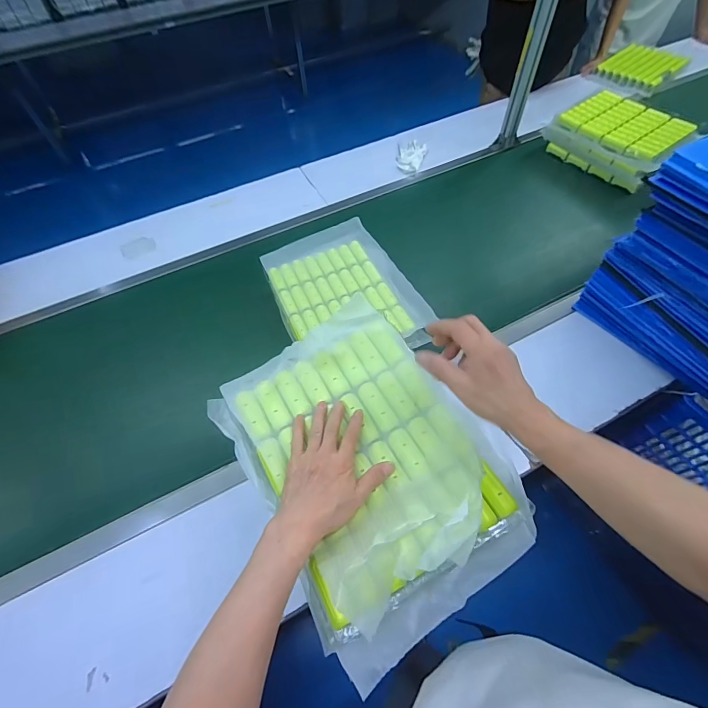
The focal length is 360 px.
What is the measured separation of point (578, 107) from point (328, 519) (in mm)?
1515

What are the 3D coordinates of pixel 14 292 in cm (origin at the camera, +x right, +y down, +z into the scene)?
(-98.1, -17.4, 105.9)

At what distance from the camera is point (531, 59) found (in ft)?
3.66

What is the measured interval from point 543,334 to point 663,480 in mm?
632

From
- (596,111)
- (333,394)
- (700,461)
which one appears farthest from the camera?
(596,111)

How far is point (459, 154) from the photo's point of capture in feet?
4.47

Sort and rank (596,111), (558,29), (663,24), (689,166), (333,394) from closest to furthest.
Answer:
1. (333,394)
2. (689,166)
3. (596,111)
4. (558,29)
5. (663,24)

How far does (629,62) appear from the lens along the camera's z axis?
1.59 metres

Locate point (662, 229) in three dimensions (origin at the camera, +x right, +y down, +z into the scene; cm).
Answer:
(57.9, -23.2, 68.2)

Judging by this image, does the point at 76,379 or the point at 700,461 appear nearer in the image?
the point at 700,461

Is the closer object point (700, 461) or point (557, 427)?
point (557, 427)

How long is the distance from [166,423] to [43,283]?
60.2 cm

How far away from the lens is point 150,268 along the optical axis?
116.5cm

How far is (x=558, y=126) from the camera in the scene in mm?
1243

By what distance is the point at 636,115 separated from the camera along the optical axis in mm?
1199

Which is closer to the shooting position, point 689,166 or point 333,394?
point 333,394

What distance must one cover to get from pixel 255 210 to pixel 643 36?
2.15m

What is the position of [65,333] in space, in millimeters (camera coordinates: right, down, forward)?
(-932, -64, 1182)

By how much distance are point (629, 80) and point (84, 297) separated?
2.24m

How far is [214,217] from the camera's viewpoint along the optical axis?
1200 millimetres

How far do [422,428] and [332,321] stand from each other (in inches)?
7.94

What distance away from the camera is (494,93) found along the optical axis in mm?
1615

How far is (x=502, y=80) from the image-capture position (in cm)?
143.5
